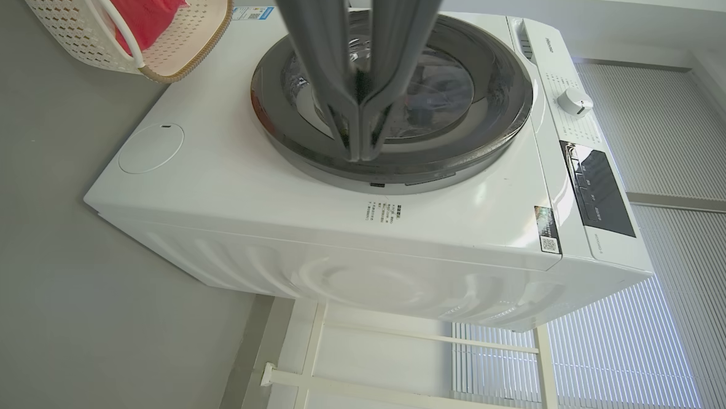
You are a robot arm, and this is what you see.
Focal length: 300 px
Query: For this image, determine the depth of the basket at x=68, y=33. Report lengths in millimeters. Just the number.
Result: 345
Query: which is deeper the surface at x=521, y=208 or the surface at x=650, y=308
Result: surface at x=650, y=308
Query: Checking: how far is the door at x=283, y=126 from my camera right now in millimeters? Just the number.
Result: 430
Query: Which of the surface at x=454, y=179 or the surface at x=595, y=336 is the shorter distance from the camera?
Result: surface at x=454, y=179
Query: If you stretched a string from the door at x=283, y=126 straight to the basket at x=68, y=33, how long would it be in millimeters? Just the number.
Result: 273
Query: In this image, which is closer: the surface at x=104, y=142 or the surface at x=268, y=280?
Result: surface at x=104, y=142
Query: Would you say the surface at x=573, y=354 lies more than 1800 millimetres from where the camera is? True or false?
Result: false
